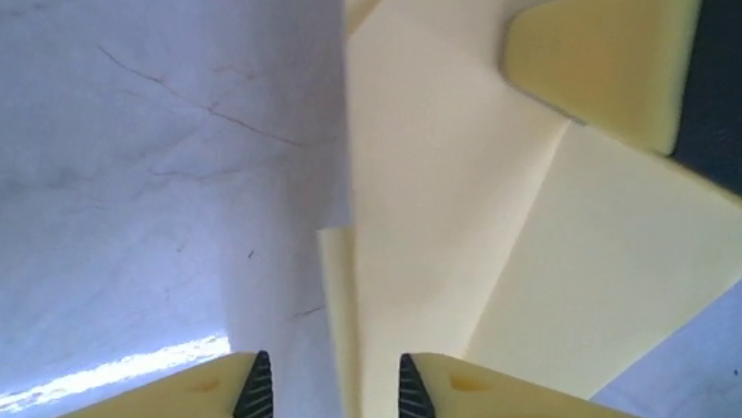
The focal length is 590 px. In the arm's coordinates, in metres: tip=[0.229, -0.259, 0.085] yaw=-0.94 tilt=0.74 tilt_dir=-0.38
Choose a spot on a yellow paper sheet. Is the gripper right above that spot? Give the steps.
Yellow paper sheet: pixel (443, 109)
Spot straight below the gripper: (162, 283)
Offset right in the image ≈ 0.052 m
Offset up in the image ≈ 0.042 m
Image right, in the arm's axes = (cos(yaw), sin(yaw)) = (cos(-0.94), sin(-0.94)) = (0.590, -0.808)
Image up, in the arm's axes = (-sin(yaw), cos(yaw)) = (0.808, 0.590)
Move = offset right × image right + offset up × image up = 0.052 × (0.590, -0.808) + 0.042 × (0.808, 0.590) = (0.065, -0.017) m
Target = tip + move = (0.229, -0.259) + (0.065, -0.017) = (0.294, -0.276) m
Distance to move = √(0.065² + (-0.017)²) = 0.067 m
Lined up (within 0.02 m)? 0.067 ≥ 0.02, so no
